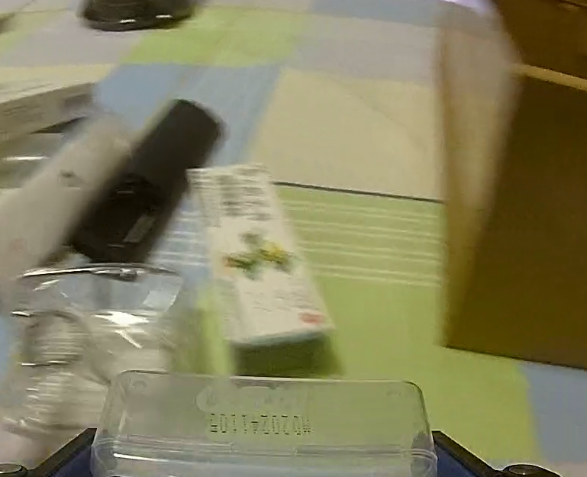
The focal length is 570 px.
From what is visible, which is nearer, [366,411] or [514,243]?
[366,411]

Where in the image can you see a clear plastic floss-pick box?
(265, 465)

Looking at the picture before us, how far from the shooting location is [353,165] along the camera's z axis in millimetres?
355

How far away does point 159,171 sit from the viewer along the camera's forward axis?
310 millimetres

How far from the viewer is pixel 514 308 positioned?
220mm

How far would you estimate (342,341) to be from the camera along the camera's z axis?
9.58 inches

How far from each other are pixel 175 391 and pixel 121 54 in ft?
1.452

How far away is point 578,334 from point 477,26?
0.145m

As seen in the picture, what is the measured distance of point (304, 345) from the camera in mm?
219

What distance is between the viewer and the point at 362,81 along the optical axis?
1.498 ft

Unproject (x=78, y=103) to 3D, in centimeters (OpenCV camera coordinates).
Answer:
(-15.0, -9.9, 37.7)

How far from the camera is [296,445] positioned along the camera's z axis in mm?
111

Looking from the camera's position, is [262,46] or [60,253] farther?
[262,46]

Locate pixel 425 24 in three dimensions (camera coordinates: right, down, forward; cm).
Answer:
(14.7, -24.1, 59.4)

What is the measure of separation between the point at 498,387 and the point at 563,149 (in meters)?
0.106

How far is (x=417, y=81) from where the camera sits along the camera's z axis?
464mm

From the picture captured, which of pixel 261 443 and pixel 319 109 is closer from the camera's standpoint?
pixel 261 443
